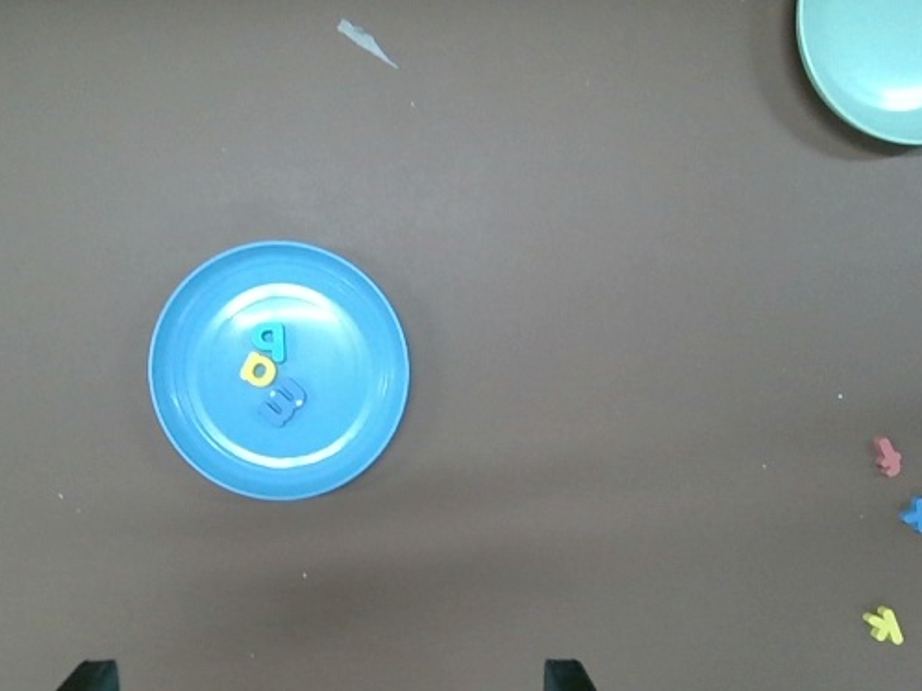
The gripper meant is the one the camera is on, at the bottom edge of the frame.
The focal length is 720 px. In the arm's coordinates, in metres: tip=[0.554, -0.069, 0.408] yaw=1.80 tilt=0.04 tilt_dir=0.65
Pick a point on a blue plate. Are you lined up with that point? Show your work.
Blue plate: at (276, 364)
Spot straight below the gripper: (357, 418)
Error right in the image ≈ -0.062 m
Error up in the image ≈ 0.044 m
Image right, in the arm's axes = (cos(yaw), sin(yaw)) = (cos(1.80), sin(1.80)) = (-0.227, 0.974)
Image up, in the arm's axes = (-sin(yaw), cos(yaw)) = (-0.974, -0.227)
Move = error right × image right + error up × image up = -0.062 × (-0.227, 0.974) + 0.044 × (-0.974, -0.227) = (-0.029, -0.070) m
Target = tip + move = (0.554, -0.069) + (-0.029, -0.070) = (0.525, -0.139) m
Distance to move = √((-0.029)² + (-0.070)²) = 0.076 m
Lined up (within 0.02 m)? 0.076 ≥ 0.02, so no
